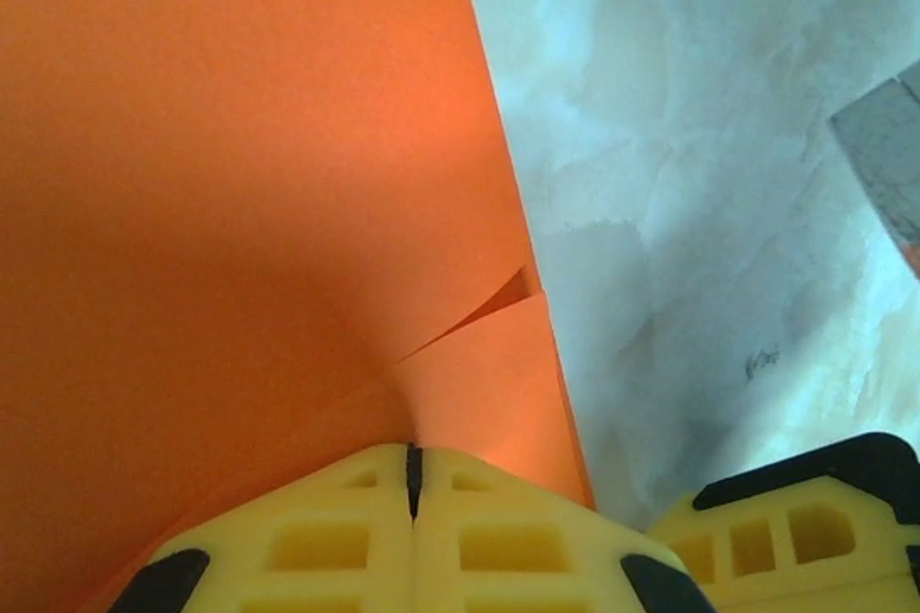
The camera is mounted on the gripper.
Which way, up or down in its own camera frame, should the end effector shift to point directly at the sheet at column 167, row 168? Reply in plain English.
Move the hand up.
so is the sheet at column 167, row 168 left of the tool tip or what
Yes
